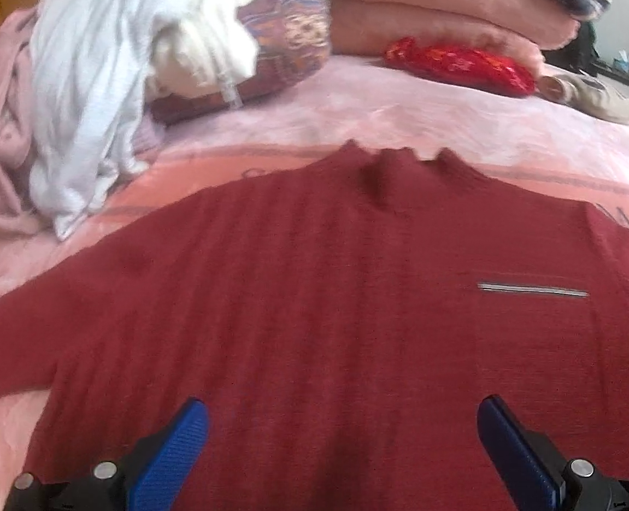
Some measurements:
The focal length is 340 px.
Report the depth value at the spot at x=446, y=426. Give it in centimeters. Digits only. 14
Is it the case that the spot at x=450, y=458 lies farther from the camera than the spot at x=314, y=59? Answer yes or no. no
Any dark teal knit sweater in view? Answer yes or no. no
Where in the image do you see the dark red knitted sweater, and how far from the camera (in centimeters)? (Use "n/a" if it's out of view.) x=343, y=324, 19 cm
